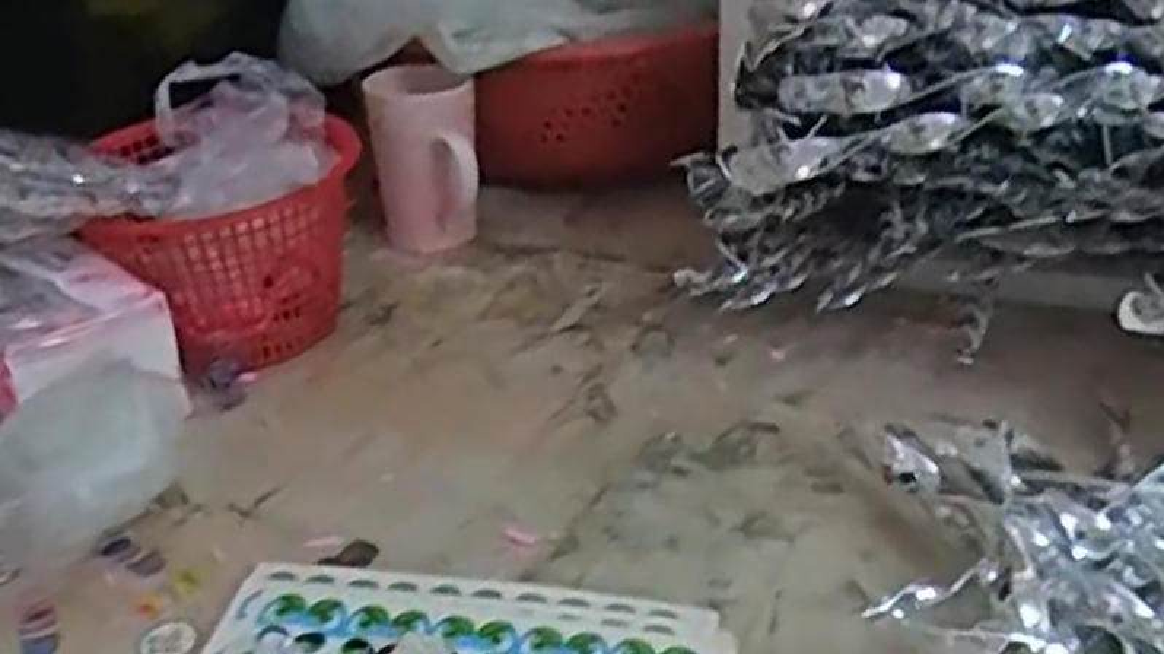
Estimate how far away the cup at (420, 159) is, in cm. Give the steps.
Opposite edges: (415, 64), (438, 251)
Real size ≈ 14.0 cm
Apparent size = sqrt((438 - 415)^2 + (251 - 64)^2) = 188 px
Focal length ≈ 1180 px
Distance = focal length * real size / apparent size = 1180 * 14.0 / 188 = 87.9 cm
